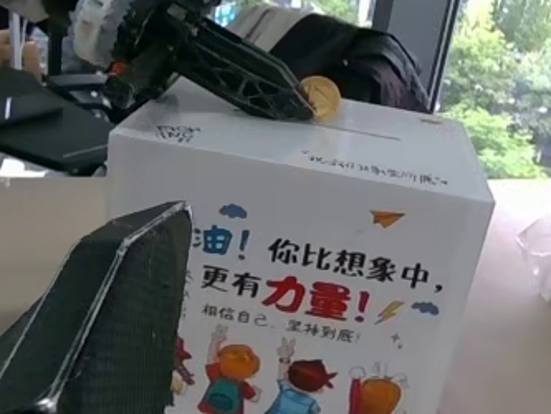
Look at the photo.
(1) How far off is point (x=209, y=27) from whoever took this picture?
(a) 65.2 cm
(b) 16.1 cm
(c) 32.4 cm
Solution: (c) 32.4 cm
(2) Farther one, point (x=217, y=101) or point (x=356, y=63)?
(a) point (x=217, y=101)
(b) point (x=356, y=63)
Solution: (b) point (x=356, y=63)
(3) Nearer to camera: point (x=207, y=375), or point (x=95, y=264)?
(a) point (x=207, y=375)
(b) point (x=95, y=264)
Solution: (b) point (x=95, y=264)
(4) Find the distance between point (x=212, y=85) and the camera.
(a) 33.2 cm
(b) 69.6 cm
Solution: (a) 33.2 cm
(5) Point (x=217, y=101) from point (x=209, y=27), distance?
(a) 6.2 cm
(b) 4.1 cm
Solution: (b) 4.1 cm
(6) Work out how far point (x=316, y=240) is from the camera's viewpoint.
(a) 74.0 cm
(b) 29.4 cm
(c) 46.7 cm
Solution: (b) 29.4 cm
